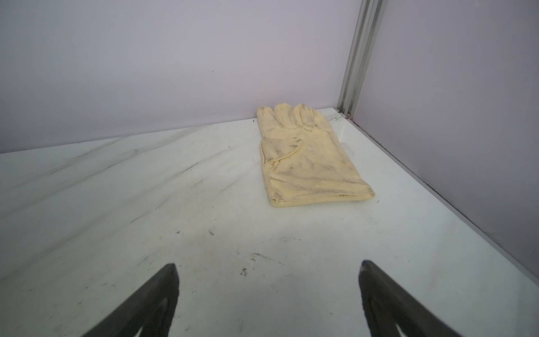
- How far am I from the yellow glove near 309,163, measured at the fingertips? [cm] A rough figure will do.
- about 20 cm
